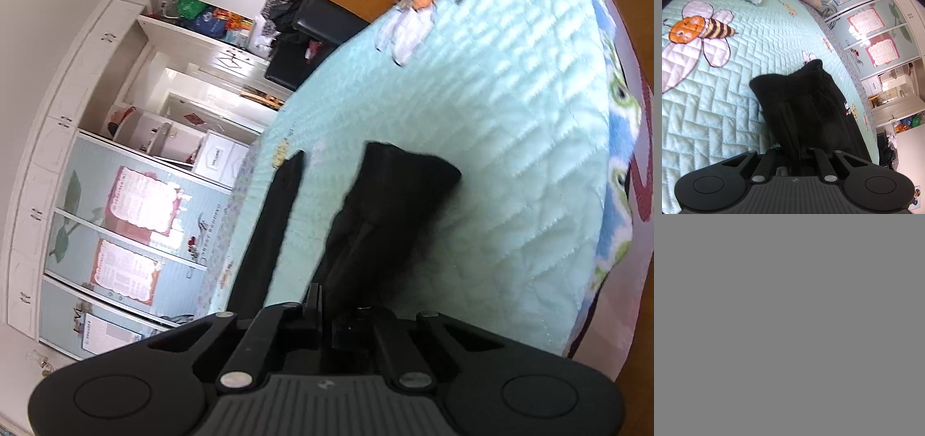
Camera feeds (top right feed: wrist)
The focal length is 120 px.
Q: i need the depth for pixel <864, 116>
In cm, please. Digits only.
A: 79.4
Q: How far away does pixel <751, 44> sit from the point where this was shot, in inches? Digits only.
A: 7.1
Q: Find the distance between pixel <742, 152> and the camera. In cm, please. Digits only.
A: 12.3
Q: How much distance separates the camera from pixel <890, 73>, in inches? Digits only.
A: 85.8
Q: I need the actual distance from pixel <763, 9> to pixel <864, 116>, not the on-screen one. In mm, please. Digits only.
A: 867
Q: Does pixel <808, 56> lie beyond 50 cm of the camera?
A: no
